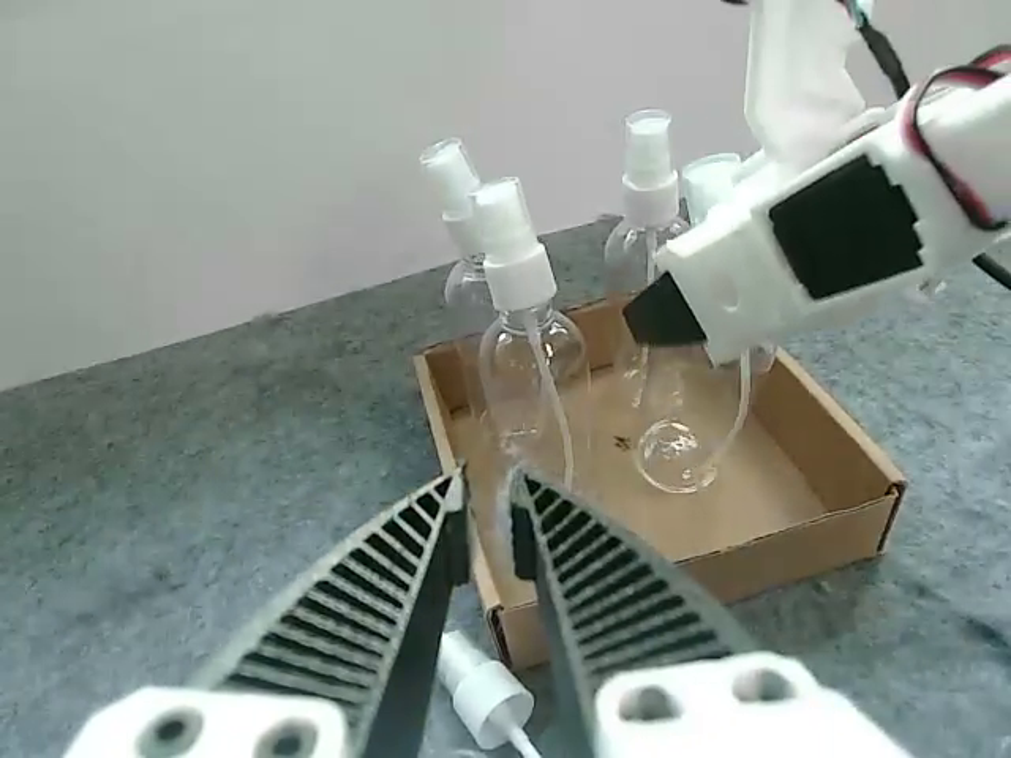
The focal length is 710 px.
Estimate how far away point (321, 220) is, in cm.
44.1
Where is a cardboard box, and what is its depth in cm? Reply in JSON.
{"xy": [801, 501], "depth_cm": 29.4}
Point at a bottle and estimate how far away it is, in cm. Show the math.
Position in the image: (531, 362)
Opposite edges: (484, 335), (579, 332)
Span in the image = √((579 - 484)² + (335 - 332)²) = 95 px
True span ≈ 3.5 cm
Distance = focal length · true span / span in the image = 710 · 3.5 / 95 = 26.2 cm
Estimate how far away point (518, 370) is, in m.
0.258
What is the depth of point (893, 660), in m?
0.241
